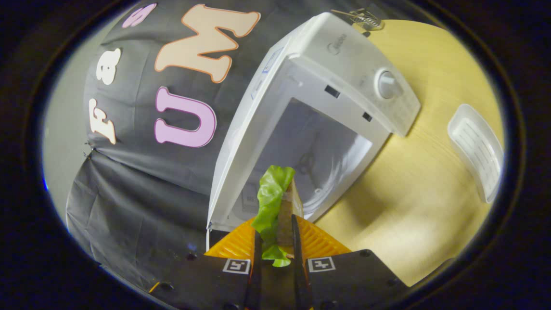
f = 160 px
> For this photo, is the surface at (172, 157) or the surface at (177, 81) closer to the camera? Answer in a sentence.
That would be the surface at (177, 81).
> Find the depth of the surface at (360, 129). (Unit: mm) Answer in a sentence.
The camera is 213 mm from the surface at (360, 129).
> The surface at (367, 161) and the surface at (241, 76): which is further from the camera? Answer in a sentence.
It's the surface at (241, 76).
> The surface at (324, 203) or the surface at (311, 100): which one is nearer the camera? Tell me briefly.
The surface at (311, 100), I think.
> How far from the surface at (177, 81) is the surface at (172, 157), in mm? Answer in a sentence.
I'd say 429 mm.
